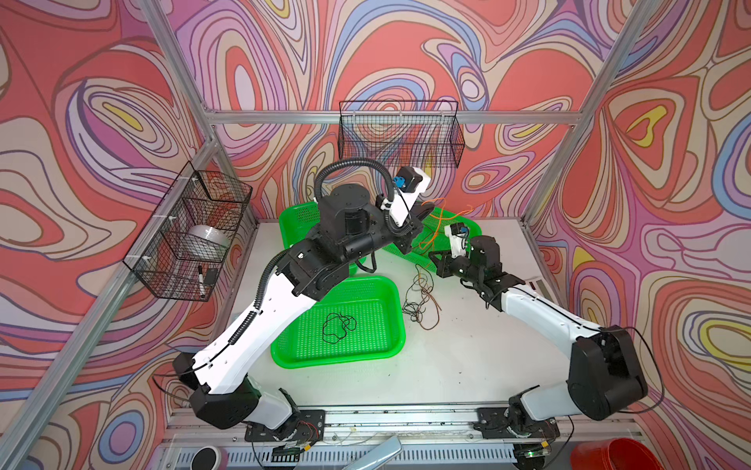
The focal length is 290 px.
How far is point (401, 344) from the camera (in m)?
0.800
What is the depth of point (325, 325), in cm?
91.0
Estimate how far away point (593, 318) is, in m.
0.892
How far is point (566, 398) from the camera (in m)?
0.516
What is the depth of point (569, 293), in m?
1.020
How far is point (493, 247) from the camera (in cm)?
65.5
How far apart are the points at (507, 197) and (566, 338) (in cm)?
85.6
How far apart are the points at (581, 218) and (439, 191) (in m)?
0.502
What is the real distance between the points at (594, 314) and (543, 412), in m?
0.466
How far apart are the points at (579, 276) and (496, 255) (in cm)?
50.5
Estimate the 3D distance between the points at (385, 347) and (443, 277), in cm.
29.7
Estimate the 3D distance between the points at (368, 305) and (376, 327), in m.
0.081
